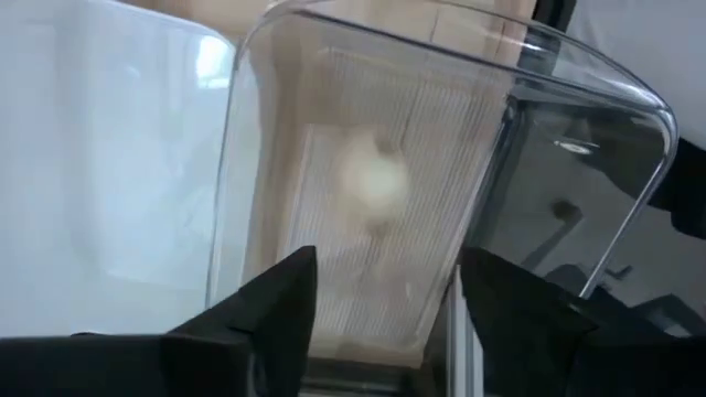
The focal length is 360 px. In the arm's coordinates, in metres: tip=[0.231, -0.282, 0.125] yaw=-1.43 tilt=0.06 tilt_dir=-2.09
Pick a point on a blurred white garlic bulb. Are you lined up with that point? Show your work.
Blurred white garlic bulb: at (375, 182)
Where the gripper would land: (362, 154)
Gap right in the image ≈ 0.009 m
Gap up in the image ≈ -0.020 m
Image right, in the arm's axes = (cos(yaw), sin(yaw)) = (cos(-1.43), sin(-1.43)) = (0.140, -0.990)
Image up, in the arm's axes = (-sin(yaw), cos(yaw)) = (0.990, 0.140)
Move = gap right × image right + gap up × image up = 0.009 × (0.140, -0.990) + (-0.020) × (0.990, 0.140) = (-0.019, -0.012) m
Goal = tip + move = (0.231, -0.282) + (-0.019, -0.012) = (0.212, -0.294) m
Distance to move = √((-0.019)² + (-0.012)²) = 0.022 m
Lined up (within 0.02 m)? 0.022 ≥ 0.02, so no
